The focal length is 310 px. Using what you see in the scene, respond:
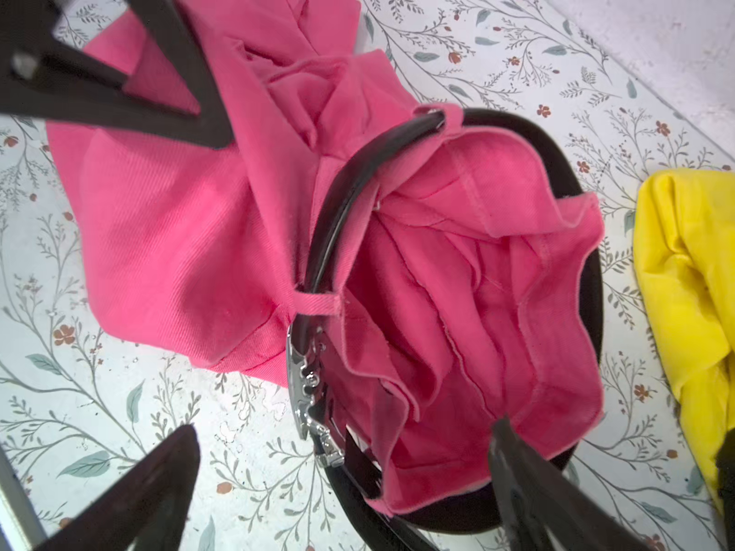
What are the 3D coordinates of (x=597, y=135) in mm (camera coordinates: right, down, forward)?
(260, -150, 371)

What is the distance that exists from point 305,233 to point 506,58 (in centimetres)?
37.6

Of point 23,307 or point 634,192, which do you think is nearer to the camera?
point 23,307

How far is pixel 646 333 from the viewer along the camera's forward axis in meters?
0.31

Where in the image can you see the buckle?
[312,396]

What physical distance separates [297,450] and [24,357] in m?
0.22

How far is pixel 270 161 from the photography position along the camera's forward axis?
13.4 cm

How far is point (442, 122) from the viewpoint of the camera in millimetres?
163

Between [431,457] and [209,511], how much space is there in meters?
0.16

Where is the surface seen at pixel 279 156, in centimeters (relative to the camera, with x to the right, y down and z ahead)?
(-4.1, -5.2, 14.0)

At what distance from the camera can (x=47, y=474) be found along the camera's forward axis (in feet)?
0.67

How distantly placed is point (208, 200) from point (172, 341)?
0.08m

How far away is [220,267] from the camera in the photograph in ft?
0.53

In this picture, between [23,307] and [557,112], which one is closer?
[23,307]

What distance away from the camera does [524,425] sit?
9.95 inches

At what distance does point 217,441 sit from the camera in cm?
22.7

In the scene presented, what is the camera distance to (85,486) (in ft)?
0.68

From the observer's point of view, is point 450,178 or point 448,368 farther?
point 448,368
